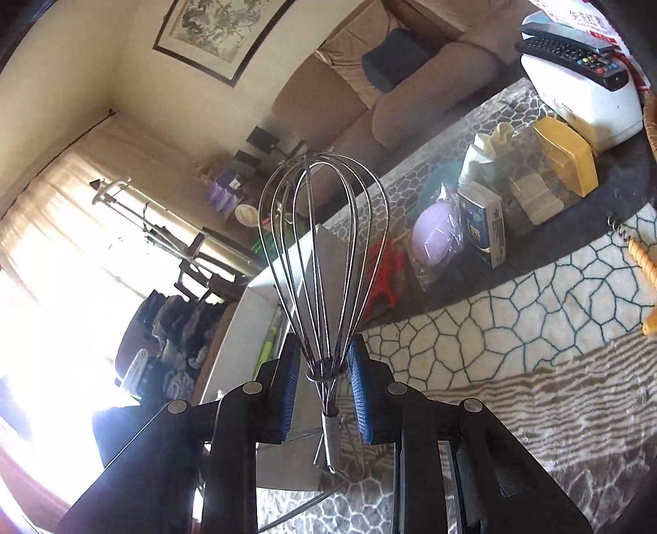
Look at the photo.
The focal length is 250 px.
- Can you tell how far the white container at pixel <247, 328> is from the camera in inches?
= 23.1
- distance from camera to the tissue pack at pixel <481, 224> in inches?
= 7.8
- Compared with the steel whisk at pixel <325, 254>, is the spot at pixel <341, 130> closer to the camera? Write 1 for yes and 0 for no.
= 0
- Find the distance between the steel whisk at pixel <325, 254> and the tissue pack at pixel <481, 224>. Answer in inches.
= 9.9
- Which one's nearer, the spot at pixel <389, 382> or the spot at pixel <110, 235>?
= spot at pixel <389, 382>
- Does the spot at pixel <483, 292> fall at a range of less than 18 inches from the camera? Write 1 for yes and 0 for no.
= 1
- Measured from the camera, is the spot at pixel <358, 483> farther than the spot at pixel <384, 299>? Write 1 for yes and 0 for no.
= 0
